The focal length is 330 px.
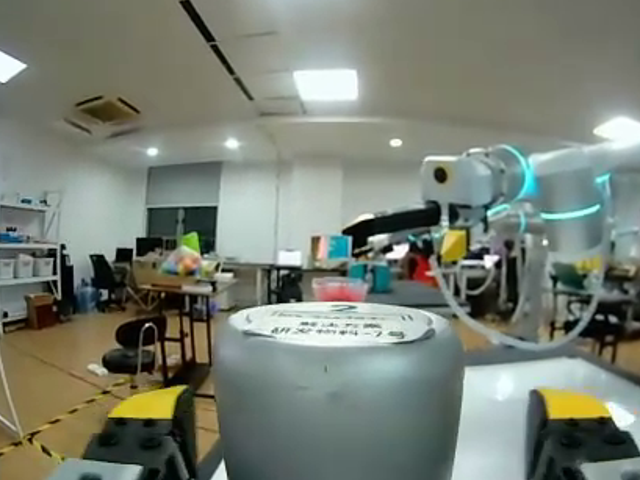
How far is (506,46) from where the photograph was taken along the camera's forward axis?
202.0 centimetres

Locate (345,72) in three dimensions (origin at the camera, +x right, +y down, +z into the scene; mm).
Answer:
(192, -1573, 2827)

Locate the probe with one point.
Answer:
(340,444)

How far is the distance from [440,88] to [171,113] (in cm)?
308.4

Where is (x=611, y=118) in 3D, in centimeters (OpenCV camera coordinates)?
(336.2, -152.6, 258.7)

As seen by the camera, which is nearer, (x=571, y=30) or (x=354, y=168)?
(x=571, y=30)

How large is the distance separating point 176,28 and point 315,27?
1091 mm

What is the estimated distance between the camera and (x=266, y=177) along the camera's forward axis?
503.8 centimetres

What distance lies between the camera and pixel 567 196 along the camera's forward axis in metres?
0.38

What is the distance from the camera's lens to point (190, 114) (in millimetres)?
3662

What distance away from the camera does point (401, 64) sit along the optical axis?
2.60m

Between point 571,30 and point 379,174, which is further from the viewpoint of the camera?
point 379,174

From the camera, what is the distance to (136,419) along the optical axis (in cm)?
7.3

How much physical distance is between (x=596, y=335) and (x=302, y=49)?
3.22 m

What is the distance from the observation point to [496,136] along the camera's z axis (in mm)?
3832

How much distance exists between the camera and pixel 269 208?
16.463 ft

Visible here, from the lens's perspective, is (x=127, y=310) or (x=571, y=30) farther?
(x=127, y=310)

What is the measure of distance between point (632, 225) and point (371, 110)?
14.659 feet
